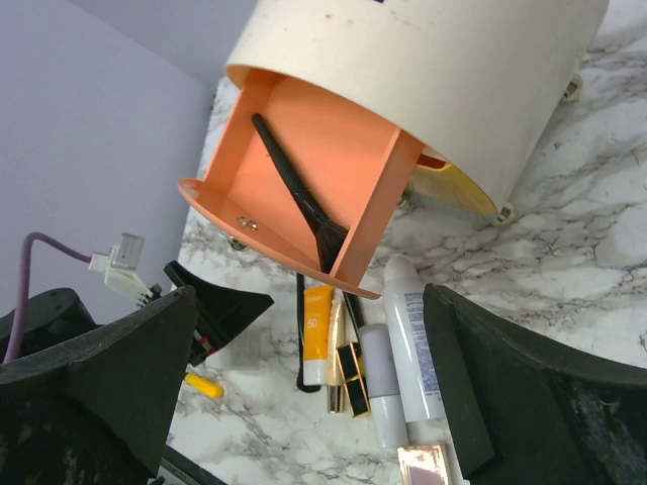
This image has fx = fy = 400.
Does the camera see pixel (515, 133) at a greater distance than pixel (380, 270)? Reply YES or NO.
NO
Does the camera see pixel (458, 323) at a greater distance than pixel (484, 124)? Reply YES or NO.
NO
Does the camera see pixel (56, 410) at a greater distance than pixel (210, 230)? Reply YES or NO.
NO
How far is pixel (207, 439) from where the picture was taken? Measure in centimetres. Leave out the unit.
57.7
What is the Euclidean distance between pixel (56, 410) and pixel (210, 230)? Measure in centimetres. Leave out the unit.
66.4
